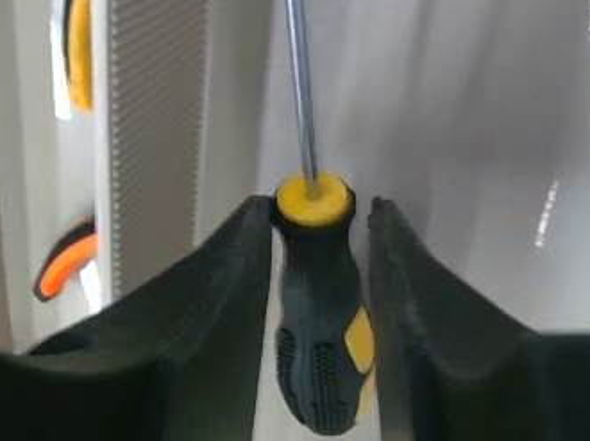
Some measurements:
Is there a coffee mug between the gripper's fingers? No, there isn't.
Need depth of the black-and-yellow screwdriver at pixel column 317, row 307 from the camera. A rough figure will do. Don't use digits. One hundred forty-two millimetres
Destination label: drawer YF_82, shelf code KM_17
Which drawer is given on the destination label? The label gives drawer YF_82.
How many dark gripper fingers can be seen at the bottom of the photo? There are two gripper fingers.
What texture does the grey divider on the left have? Fine ridges
